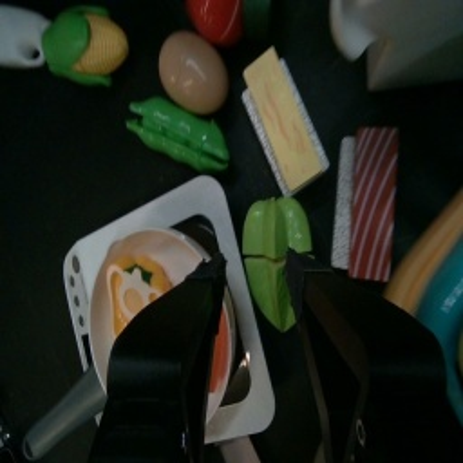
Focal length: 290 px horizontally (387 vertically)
With x set to the red tomato at (217, 17)'s center column, would img[:, x:] contain the red-and-white bacon strip's center?
Yes.
If the red-and-white bacon strip had been mistakenly moved to exactly where the green pea pod is, which way would it need to go back in the image, left or right?
Right.
In the camera's image, would moving the starfruit straight to the right head it toward the green pea pod?
No.
